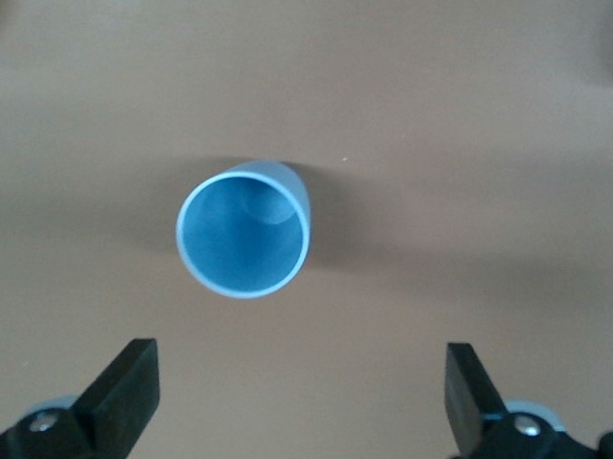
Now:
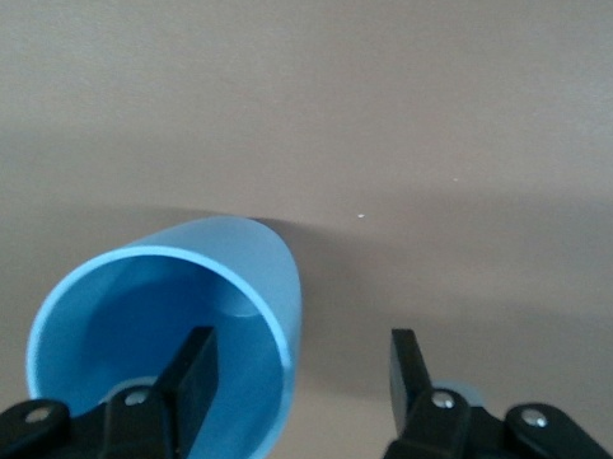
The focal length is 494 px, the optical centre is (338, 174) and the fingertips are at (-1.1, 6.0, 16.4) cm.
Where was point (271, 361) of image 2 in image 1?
[295, 241]
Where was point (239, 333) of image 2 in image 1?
[273, 231]
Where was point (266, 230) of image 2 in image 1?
[288, 169]
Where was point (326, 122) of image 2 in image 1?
[324, 101]
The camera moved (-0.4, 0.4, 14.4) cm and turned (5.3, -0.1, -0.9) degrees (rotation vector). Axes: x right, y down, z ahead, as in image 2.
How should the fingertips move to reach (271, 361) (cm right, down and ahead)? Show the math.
Match in image 1: (295, 241)
Lens distortion: small
Without the rotation = (295, 241) rotated by (-5.3, 0.1, 0.9) degrees = (294, 288)
Shift in y = 288 - 361 = -73 px
Pixels from centre = 288 - 174 = 114 px
Depth = (focal length * move down - pixels from centre * move ahead) / shift = (494 * 0.4 - 114 * 14.4) / (-73) = (197.6 - 1641.6) / (-73) = -1444 / (-73) = 19.8 cm
Right of the camera = (x - centre x) * depth / focal length = (271 - 338) * 19.8 / 494 = -2.7 cm
Down from the camera = (y - centre y) * depth / focal length = (361 - 174) * 19.8 / 494 = 7.5 cm
Offset = (right, down, depth) - fingertips = (-2.7, 7.5, 19.8) - (-1.1, 6.0, 16.4) = (-1.6, 1.5, 3.4) cm
Is that point where the fingertips would close? no
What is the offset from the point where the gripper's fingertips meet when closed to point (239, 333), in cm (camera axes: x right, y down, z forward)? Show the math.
Match in image 1: (273, 231)
Lens distortion: small
Without the rotation = (273, 231) rotated by (-5.3, 0.1, 0.9) degrees = (272, 277)
Shift in y = 277 - 333 = -56 px
Pixels from centre = 277 - 174 = 103 px
Depth = (focal length * move down - pixels from centre * move ahead) / shift = (494 * 0.4 - 103 * 14.4) / (-56) = (197.6 - 1483.2) / (-56) = -1285.6 / (-56) = 23.0 cm
Right of the camera = (x - centre x) * depth / focal length = (239 - 338) * 23.0 / 494 = -4.6 cm
Down from the camera = (y - centre y) * depth / focal length = (333 - 174) * 23.0 / 494 = 7.4 cm
Offset = (right, down, depth) - fingertips = (-4.6, 7.4, 23.0) - (-1.1, 6.0, 16.4) = (-3.5, 1.4, 6.6) cm
Is that point where the fingertips would close? no
